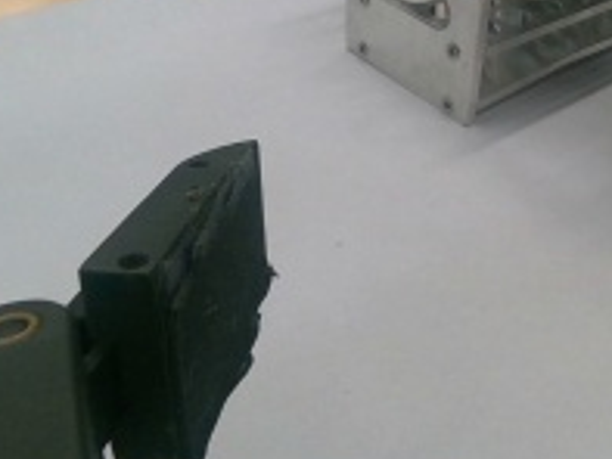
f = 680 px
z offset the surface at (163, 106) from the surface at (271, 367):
121 millimeters
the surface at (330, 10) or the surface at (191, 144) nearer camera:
The surface at (191, 144)
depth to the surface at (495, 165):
305 millimeters
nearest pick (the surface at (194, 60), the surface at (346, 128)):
The surface at (346, 128)
